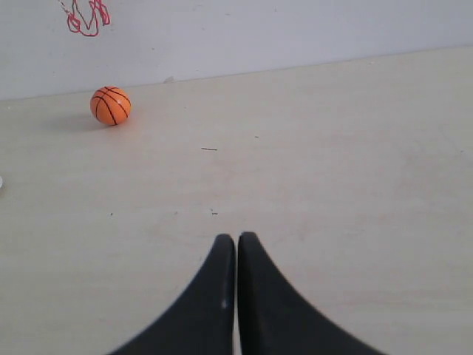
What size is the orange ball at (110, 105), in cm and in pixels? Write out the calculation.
Real span ~ 5.9 cm
Opposite edges: (96, 91), (125, 119)
Apparent span = sqrt((125 - 96)**2 + (119 - 91)**2) = 40 px
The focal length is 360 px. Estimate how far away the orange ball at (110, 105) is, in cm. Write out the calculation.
Depth = focal length * real span / apparent span = 360 * 5.9 / 40 = 53.1 cm
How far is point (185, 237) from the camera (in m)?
0.35
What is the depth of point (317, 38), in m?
0.64
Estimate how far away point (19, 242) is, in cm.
38.1
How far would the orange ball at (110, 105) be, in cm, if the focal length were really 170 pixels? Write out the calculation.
Depth = focal length * real span / apparent span = 170 * 5.9 / 40 = 25.1 cm
